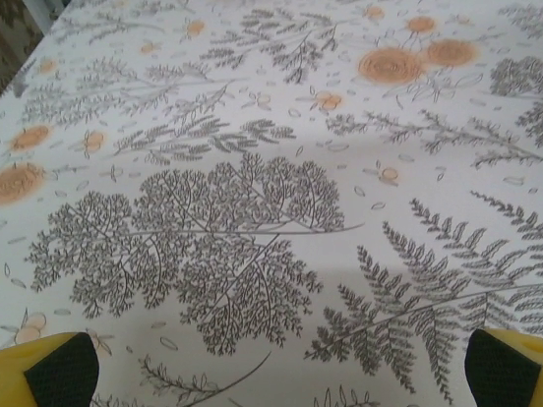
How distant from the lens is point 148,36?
30.7cm

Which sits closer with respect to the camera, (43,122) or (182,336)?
(182,336)

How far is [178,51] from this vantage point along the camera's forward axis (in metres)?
0.288

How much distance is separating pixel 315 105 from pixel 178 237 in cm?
11.5

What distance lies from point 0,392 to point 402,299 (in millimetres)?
137

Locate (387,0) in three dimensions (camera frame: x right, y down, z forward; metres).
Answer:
(0.091, -0.160, 0.302)

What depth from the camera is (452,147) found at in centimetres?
20.3

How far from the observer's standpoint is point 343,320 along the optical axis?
0.505ft

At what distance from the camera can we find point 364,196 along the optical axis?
0.190 metres

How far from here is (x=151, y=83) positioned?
0.268m

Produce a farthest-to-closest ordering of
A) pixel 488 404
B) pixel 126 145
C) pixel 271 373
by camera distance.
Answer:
pixel 126 145 > pixel 271 373 > pixel 488 404

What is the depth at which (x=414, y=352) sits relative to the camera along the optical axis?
144 millimetres

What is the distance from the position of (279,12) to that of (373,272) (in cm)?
23.5

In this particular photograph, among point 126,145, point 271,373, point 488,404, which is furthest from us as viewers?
point 126,145

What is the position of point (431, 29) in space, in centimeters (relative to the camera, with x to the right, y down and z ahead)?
(11.4, -12.3, 27.1)

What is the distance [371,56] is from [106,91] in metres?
0.184

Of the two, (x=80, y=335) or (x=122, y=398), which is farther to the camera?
(x=122, y=398)

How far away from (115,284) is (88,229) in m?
0.039

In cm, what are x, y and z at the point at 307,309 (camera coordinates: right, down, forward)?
(1.5, 4.4, 15.9)

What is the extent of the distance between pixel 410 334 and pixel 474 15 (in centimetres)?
24.6

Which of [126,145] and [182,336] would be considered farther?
[126,145]

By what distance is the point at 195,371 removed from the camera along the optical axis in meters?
0.148

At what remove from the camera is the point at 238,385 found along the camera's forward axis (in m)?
0.143
